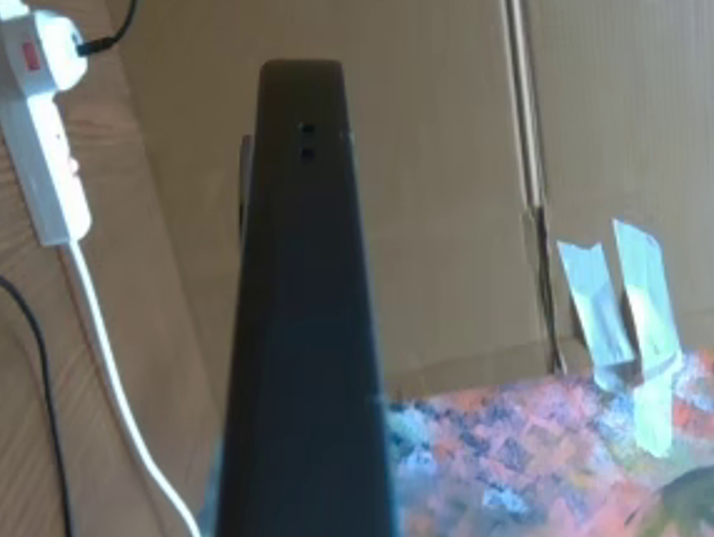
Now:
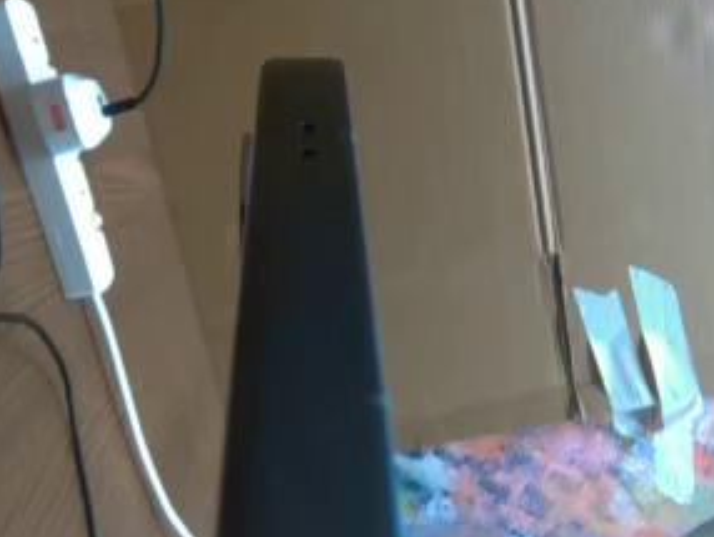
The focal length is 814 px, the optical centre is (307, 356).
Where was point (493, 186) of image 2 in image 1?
[478, 136]
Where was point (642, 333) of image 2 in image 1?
[625, 288]
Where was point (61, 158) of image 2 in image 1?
[34, 100]
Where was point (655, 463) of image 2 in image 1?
[634, 417]
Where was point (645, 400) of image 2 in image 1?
[626, 355]
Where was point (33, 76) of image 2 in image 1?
[4, 12]
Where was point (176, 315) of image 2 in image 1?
[155, 266]
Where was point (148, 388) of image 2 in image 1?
[127, 339]
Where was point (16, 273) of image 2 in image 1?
out of view
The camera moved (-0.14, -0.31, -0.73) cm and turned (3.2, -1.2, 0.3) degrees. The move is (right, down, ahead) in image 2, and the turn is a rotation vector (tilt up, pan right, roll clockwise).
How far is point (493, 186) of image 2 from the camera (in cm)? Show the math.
Same point in image 1: (478, 136)
Lens distortion: small
With the camera's turn undone = (478, 136) rotated by (-3.2, 1.2, -0.3) degrees = (492, 182)
Disparity in y = 182 - 186 = -4 px, too small to triangulate
Depth by eye ~ 96.5 cm
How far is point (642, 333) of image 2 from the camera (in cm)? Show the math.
Same point in image 1: (625, 288)
Lens distortion: small
With the camera's turn undone = (625, 288) rotated by (-3.2, 1.2, -0.3) degrees = (644, 332)
Disparity in x = 644 - 642 = 2 px, too small to triangulate
Depth by eye ~ 102.3 cm
